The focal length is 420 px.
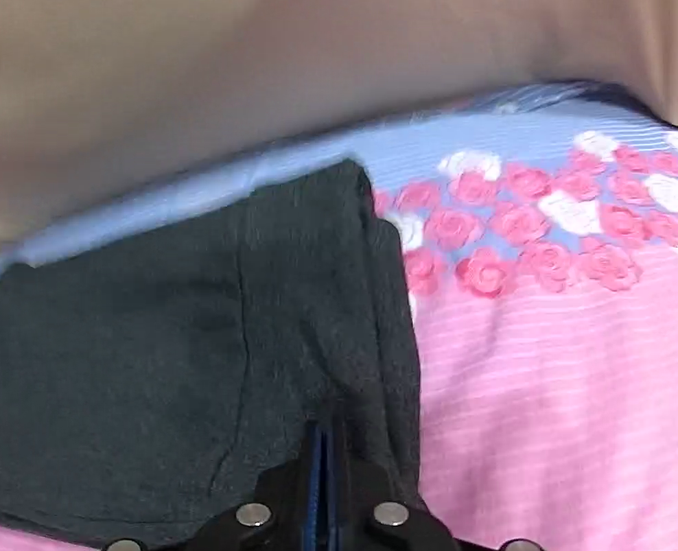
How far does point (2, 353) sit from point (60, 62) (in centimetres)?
19.5

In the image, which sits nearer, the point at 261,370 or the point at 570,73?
the point at 261,370

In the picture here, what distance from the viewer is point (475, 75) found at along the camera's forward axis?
11.69 inches

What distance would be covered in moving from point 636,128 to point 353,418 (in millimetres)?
311

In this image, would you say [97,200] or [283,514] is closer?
[283,514]

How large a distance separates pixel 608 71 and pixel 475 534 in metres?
0.368

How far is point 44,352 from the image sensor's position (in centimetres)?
17.6

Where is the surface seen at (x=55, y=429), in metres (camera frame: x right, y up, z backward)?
(-0.125, -0.064, -0.143)

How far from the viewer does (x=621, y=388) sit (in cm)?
12.9

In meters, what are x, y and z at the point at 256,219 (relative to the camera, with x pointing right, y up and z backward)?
(-0.034, 0.024, -0.170)

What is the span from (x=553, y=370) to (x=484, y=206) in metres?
0.107

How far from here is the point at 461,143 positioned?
0.270 m

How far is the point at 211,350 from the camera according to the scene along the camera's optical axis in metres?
0.148

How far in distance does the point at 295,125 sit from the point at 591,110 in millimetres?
242

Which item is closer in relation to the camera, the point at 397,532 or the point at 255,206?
the point at 397,532

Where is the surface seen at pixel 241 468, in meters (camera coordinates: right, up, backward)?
(-0.031, -0.060, -0.118)

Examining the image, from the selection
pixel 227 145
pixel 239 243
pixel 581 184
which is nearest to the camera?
pixel 239 243

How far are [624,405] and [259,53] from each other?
28.0 centimetres

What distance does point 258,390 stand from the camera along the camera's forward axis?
0.433 ft

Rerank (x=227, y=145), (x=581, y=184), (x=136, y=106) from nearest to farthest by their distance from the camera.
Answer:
(x=581, y=184), (x=136, y=106), (x=227, y=145)

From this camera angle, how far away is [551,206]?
210mm

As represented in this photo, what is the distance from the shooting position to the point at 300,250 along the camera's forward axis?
0.154 metres

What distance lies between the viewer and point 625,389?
128mm
